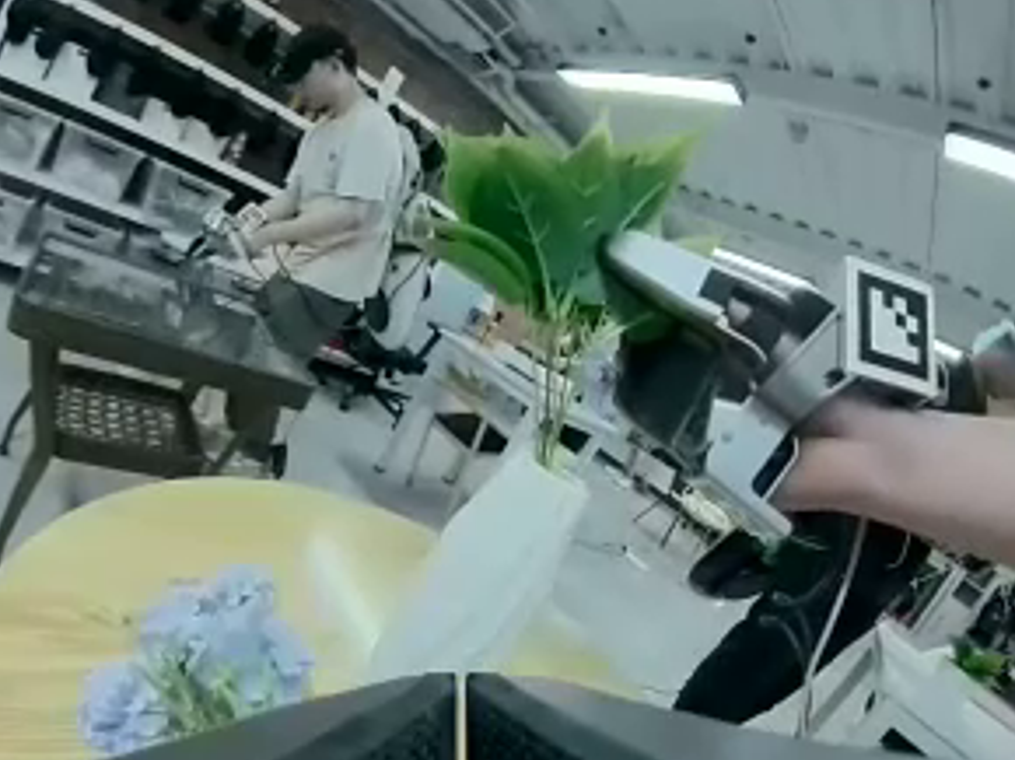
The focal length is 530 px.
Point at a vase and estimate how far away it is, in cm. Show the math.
Location: (505, 565)
Opposite edges: (432, 553), (538, 614)
Size in the image = sqrt((538 - 432)**2 + (614 - 553)**2) = 122 px
True size ~ 6.5 cm
Depth = focal length * true size / size in the image = 530 * 6.5 / 122 = 28.2 cm
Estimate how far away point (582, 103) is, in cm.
380.8
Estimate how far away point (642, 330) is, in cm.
30.6
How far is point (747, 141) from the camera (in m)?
3.137
